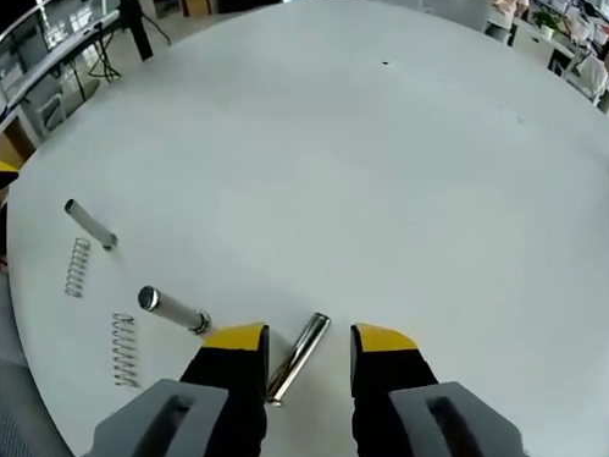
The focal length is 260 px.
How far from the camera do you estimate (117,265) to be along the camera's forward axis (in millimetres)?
169

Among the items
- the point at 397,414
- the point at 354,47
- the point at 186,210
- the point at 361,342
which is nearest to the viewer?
the point at 397,414

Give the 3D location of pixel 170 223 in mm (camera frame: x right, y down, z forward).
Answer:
(-108, -3, 188)

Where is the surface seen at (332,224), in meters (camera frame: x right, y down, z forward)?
(0.020, -0.003, 0.181)

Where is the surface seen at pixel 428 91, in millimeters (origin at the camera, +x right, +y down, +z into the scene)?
(166, -179, 278)

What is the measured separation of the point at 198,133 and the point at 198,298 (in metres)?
0.18

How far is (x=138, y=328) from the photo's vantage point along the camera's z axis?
0.473 ft

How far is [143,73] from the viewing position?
374 millimetres

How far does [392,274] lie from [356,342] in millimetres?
79

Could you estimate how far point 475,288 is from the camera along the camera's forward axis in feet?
0.48

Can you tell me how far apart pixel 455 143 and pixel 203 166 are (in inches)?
9.85

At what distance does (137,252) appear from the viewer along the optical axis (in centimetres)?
17.5

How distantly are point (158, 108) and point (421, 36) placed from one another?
56.4 cm

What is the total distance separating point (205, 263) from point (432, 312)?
0.506 ft

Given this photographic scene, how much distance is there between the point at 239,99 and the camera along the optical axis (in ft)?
0.90

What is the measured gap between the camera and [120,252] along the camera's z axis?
0.574ft

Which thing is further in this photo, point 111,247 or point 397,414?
point 111,247

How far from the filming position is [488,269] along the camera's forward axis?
0.15 meters

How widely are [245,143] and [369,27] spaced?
0.47 meters

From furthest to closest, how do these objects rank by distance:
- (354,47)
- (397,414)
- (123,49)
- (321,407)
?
1. (123,49)
2. (354,47)
3. (321,407)
4. (397,414)

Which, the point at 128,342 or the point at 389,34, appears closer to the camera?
the point at 128,342

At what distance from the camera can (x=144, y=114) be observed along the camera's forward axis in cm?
28.3

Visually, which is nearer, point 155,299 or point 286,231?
point 155,299
